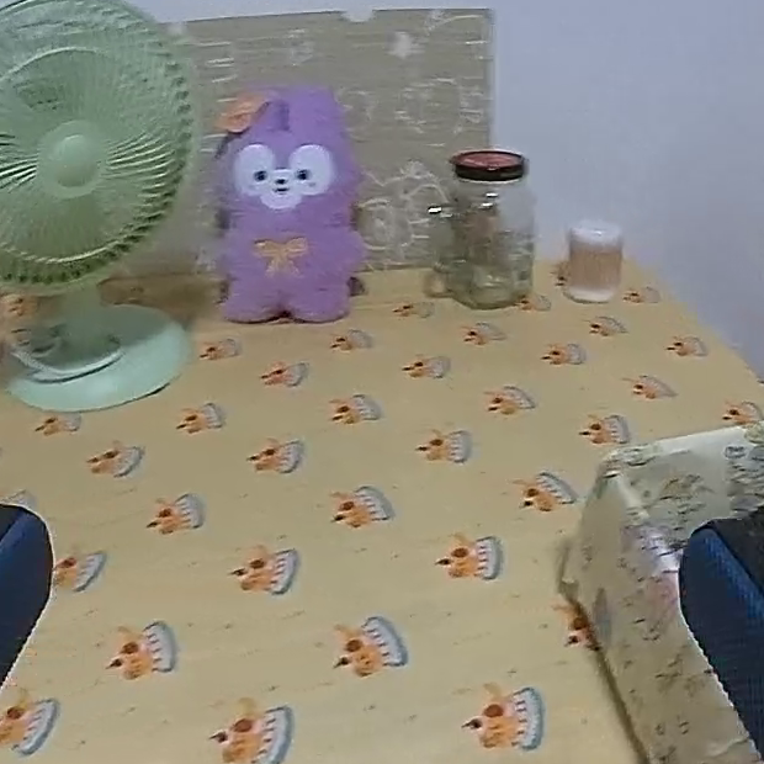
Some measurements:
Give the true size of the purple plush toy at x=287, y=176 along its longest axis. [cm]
around 23 centimeters
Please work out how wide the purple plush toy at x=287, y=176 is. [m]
around 0.13 meters
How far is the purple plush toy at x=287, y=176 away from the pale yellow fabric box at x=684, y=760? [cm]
around 58 centimeters
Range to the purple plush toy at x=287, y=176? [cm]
around 70 centimeters
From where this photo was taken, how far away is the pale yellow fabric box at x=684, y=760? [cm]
around 24 centimeters
